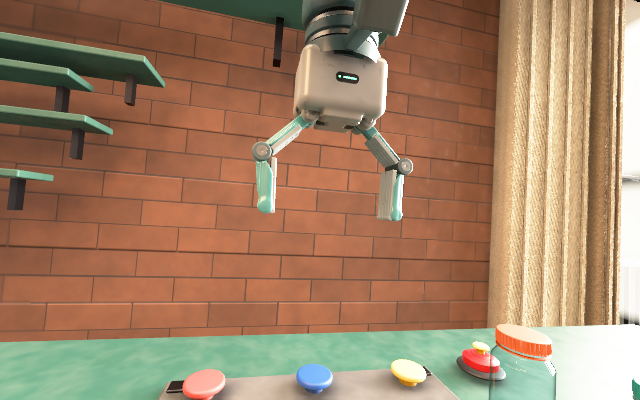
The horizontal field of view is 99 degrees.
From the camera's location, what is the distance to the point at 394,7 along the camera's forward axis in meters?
0.141

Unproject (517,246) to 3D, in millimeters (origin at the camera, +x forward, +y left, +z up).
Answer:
(1334, -960, -226)

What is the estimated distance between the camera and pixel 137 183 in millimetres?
1079

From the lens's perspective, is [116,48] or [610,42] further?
[610,42]

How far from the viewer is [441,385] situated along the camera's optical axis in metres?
0.452

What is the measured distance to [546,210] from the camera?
4.446ft

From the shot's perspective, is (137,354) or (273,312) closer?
(137,354)

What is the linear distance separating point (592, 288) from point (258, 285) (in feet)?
5.442

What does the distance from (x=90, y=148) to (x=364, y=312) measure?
1313 millimetres

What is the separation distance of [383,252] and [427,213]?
0.297 m

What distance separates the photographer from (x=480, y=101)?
1.430 meters

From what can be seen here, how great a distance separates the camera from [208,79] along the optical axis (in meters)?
1.146

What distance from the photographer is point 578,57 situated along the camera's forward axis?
145.0 centimetres

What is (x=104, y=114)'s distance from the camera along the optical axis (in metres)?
1.061

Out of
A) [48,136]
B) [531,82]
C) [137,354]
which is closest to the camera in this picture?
[137,354]

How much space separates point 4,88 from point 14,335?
0.890m

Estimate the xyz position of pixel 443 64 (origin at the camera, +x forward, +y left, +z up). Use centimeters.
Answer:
(138.9, -62.5, 68.6)

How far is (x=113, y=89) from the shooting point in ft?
3.510

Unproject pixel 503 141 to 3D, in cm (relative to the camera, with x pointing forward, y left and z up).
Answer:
(138.4, -92.5, 29.5)

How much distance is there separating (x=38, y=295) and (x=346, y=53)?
1.388 meters

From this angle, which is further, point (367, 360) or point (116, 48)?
point (116, 48)

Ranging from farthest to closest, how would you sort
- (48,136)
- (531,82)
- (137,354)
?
(531,82) → (48,136) → (137,354)

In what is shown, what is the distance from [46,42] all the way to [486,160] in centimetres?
178.8
